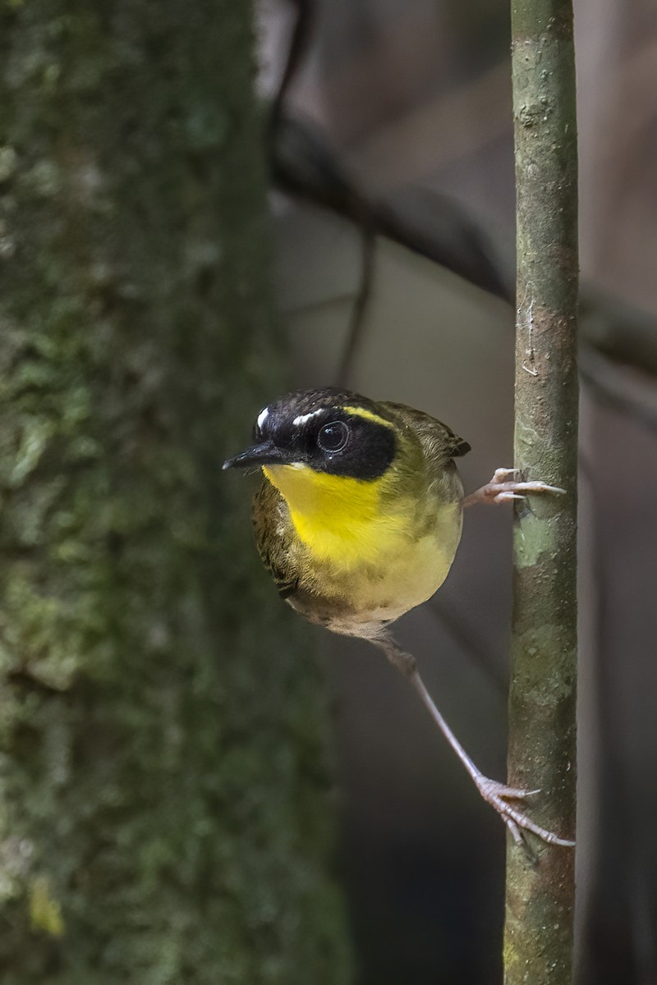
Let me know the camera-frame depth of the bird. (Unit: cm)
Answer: 24.1
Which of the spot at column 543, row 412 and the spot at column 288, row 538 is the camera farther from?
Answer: spot at column 288, row 538
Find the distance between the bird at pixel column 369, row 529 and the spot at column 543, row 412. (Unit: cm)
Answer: 4.8
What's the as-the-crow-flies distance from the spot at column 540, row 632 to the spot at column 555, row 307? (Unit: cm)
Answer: 4.8
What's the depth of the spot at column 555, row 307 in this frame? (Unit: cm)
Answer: 20.0
